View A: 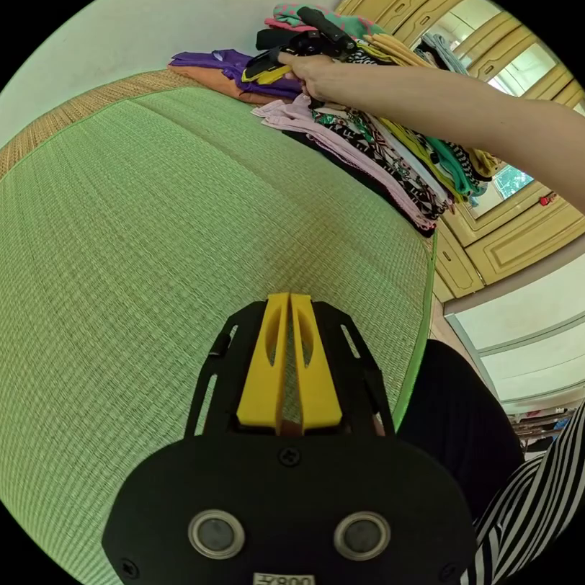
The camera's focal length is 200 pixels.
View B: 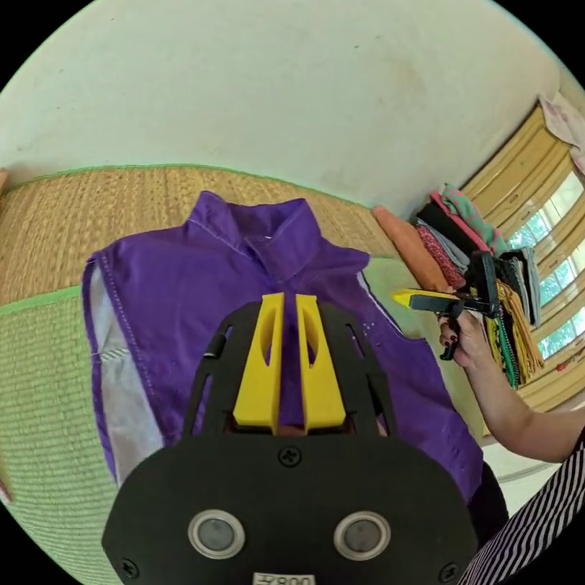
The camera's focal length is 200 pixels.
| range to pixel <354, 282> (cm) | 55.2 |
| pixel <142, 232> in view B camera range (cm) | 28.9 |
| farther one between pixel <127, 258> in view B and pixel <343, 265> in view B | pixel <343, 265> in view B |
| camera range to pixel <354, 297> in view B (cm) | 51.7 |
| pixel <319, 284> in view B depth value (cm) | 46.3 |
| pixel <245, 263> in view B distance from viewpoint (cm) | 36.7 |
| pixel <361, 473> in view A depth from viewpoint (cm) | 3.9 |
